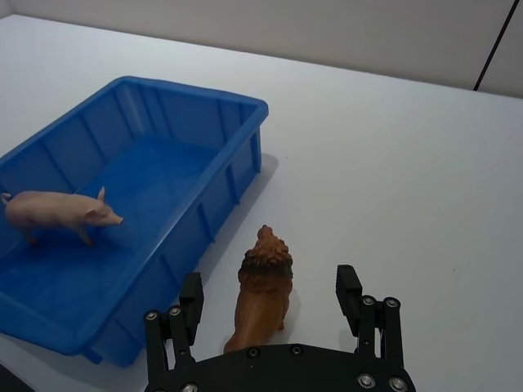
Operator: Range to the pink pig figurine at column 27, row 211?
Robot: About 0.248 m.
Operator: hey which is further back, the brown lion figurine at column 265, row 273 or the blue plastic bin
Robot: The blue plastic bin.
